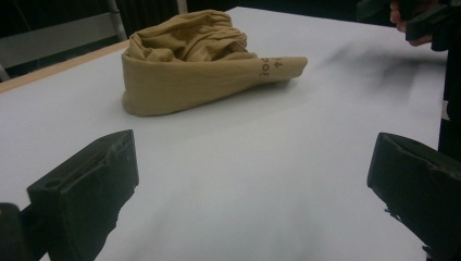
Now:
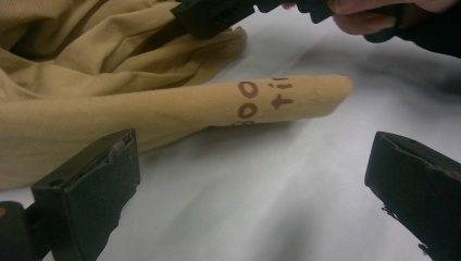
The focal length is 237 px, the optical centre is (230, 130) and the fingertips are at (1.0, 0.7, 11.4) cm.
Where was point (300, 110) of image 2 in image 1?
[287, 69]
